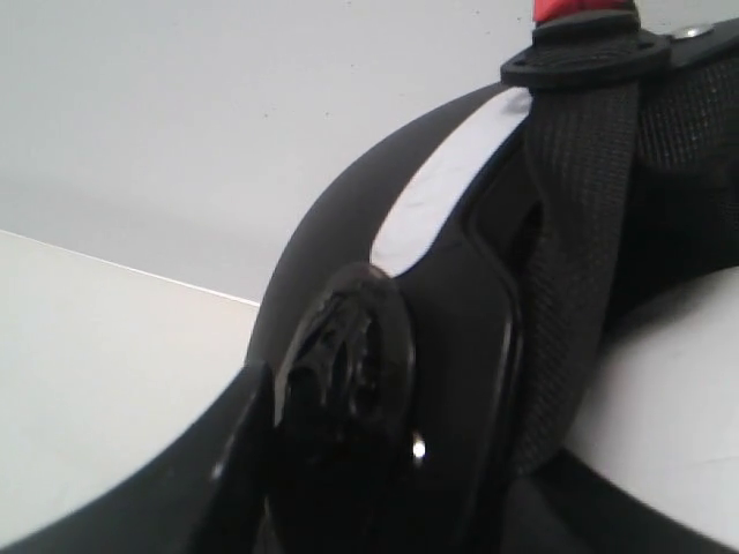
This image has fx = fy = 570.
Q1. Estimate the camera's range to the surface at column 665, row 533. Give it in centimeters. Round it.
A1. 6 centimeters.

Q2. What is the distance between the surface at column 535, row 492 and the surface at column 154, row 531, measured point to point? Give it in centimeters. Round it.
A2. 5 centimeters.

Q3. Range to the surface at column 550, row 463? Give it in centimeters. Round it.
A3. 8 centimeters.

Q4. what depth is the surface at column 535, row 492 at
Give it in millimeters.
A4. 73 millimeters.

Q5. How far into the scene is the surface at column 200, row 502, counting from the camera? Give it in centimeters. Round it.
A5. 7 centimeters.

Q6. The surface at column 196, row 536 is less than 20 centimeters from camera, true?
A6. Yes.

